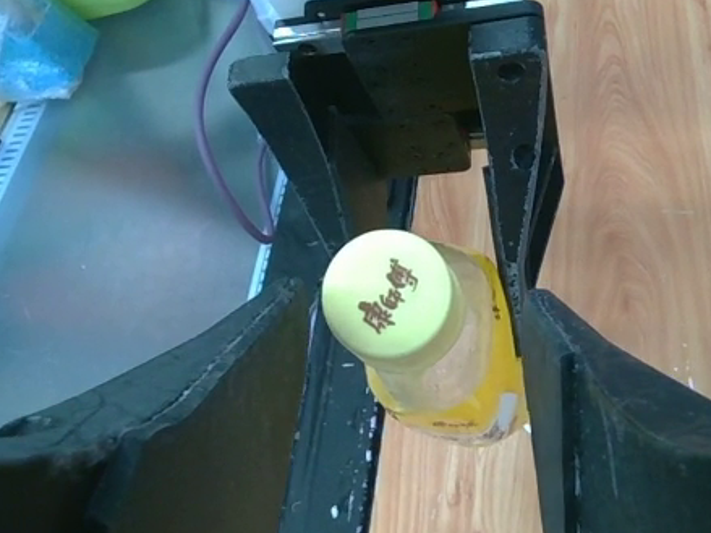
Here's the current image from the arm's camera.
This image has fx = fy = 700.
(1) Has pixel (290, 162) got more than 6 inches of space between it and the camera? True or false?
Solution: true
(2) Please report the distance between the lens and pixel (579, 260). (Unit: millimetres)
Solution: approximately 509 millimetres
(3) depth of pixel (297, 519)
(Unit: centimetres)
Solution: approximately 50.2 centimetres
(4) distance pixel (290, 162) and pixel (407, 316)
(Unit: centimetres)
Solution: approximately 10.1 centimetres
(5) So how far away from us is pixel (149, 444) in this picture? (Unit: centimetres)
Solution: approximately 7.5 centimetres
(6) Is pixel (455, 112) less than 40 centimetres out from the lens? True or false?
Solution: true
